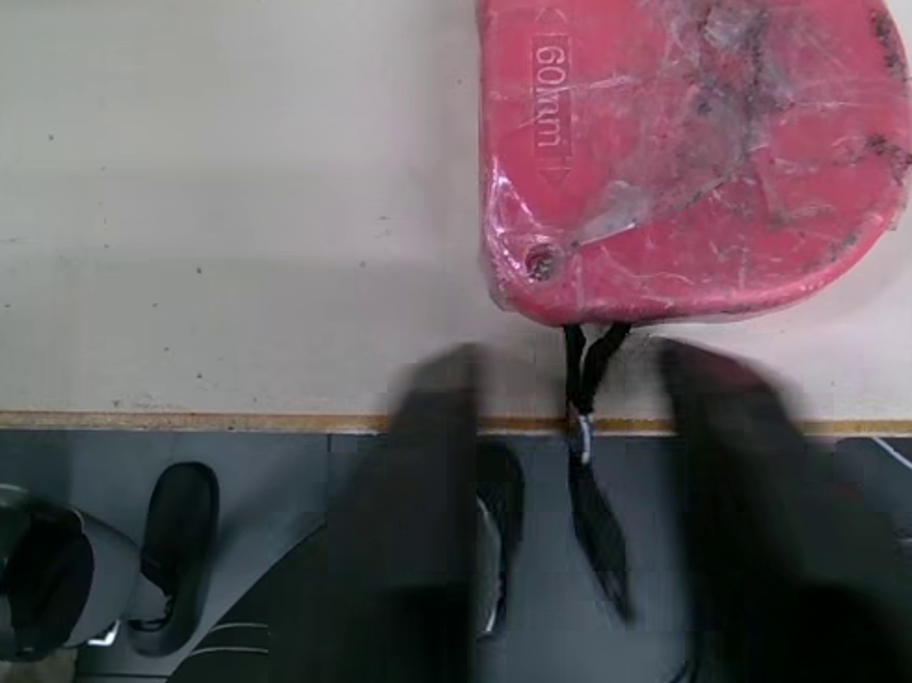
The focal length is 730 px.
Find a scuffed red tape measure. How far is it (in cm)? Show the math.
Position in the image: (684, 118)
Edge pixels: (481, 123), (911, 100)
Size in pixels = sqrt((911 - 481)**2 + (123 - 100)**2) = 431 px
Actual size ~ 5.8 cm
Distance = focal length * actual size / size in pixels = 730 * 5.8 / 431 = 9.8 cm
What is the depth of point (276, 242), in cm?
11.1
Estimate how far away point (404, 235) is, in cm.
11.0
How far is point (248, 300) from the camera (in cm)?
11.0
